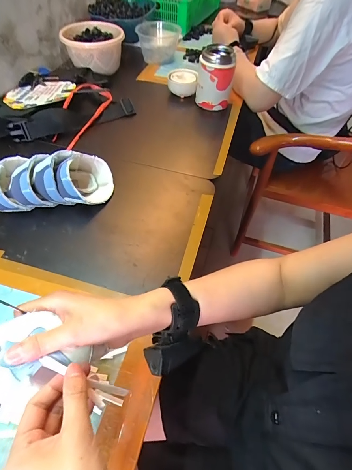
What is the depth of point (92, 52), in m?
0.74
